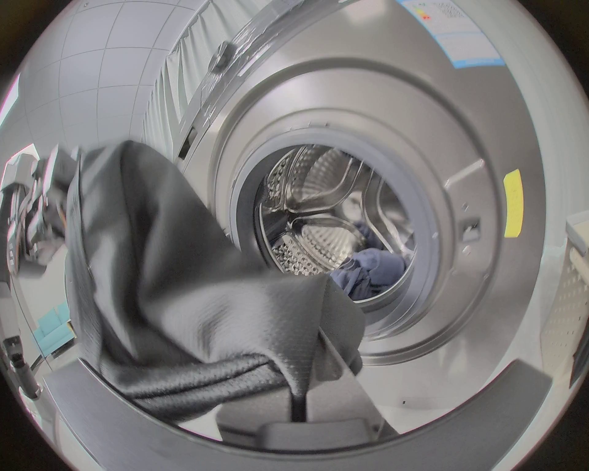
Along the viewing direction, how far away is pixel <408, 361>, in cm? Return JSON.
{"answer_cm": 16.9}

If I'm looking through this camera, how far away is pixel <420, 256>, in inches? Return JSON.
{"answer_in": 5.2}

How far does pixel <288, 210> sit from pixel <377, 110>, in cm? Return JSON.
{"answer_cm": 47.7}

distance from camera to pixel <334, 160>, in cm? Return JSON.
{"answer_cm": 41.9}

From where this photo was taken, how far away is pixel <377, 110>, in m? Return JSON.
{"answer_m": 0.111}

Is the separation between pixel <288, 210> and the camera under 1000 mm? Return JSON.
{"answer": true}

